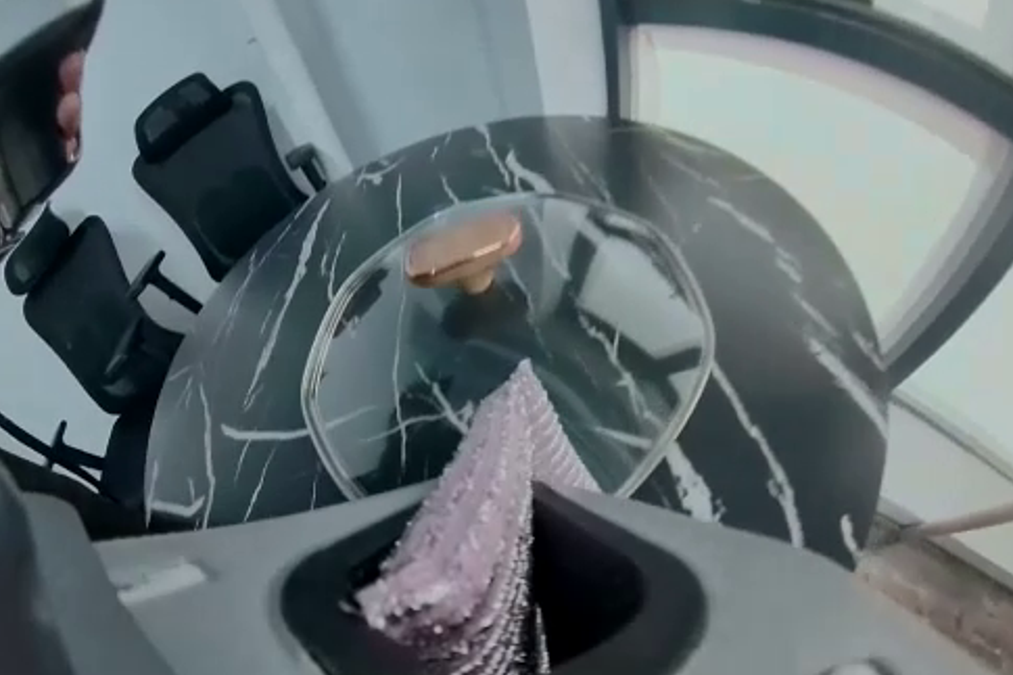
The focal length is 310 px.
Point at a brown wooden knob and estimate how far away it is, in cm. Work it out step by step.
Pixel: (466, 253)
Endpoints: (410, 278), (521, 241)
Span in pixels = √((521 − 410)² + (278 − 241)²) = 117 px
True span ≈ 6.8 cm
Distance = focal length × true span / span in pixels = 310 × 6.8 / 117 = 18.0 cm
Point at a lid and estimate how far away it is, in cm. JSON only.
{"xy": [573, 287], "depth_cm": 23.8}
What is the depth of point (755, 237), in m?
0.230
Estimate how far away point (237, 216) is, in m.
0.902
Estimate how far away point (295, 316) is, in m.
0.298
